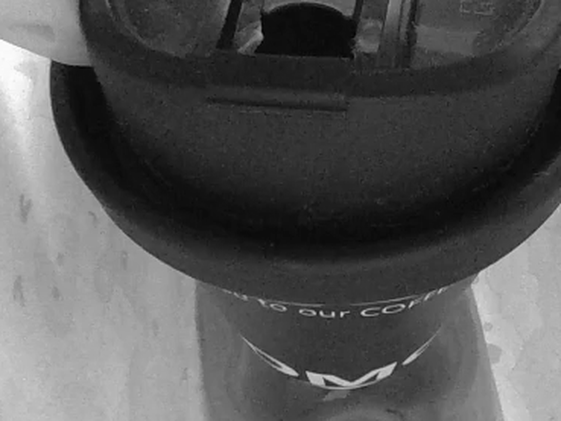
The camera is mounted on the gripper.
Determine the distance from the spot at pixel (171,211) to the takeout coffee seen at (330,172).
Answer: 23 millimetres
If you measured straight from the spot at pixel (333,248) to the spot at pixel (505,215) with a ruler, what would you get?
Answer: 23 millimetres
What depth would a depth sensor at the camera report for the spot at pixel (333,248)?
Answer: 76 millimetres
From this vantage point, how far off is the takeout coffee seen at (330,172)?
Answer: 72 millimetres
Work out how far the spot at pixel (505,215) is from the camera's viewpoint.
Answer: 75 millimetres
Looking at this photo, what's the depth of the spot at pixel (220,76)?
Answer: 68 millimetres
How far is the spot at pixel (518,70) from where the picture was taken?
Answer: 67 millimetres
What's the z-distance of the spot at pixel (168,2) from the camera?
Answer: 79 millimetres
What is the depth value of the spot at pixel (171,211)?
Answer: 81 millimetres
